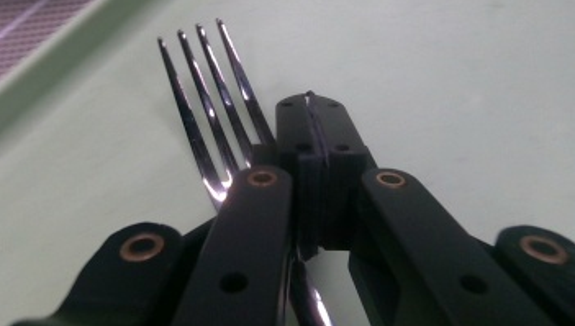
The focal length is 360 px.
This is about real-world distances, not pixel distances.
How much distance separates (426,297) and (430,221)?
1.6 cm

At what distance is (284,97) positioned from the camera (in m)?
0.11

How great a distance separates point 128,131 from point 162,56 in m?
0.03

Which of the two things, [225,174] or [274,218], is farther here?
[225,174]

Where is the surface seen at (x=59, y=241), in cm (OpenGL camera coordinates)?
(-6.1, -2.1, -9.4)

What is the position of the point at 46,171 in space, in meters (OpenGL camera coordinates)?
(-0.066, -0.002, -0.096)

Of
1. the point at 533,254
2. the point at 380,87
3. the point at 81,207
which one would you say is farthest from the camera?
the point at 380,87

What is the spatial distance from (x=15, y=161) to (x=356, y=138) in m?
0.09

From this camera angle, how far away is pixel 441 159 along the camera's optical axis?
0.12m

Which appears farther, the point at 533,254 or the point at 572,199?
the point at 572,199

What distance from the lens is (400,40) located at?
0.12 m

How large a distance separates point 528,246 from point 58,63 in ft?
0.39

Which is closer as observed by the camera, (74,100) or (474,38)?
(74,100)

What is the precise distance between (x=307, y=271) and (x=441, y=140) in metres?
0.06

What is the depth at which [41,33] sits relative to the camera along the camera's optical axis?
0.10 m

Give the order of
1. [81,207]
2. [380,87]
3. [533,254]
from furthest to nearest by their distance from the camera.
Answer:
1. [380,87]
2. [81,207]
3. [533,254]

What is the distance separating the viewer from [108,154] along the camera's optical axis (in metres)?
0.10

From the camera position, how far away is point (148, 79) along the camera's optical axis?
0.343 ft

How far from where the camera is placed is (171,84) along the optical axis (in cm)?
10.5

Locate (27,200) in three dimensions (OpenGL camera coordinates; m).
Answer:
(-0.070, -0.010, -0.094)

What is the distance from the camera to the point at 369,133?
0.11m

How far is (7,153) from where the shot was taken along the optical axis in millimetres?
95

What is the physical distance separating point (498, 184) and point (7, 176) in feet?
0.48
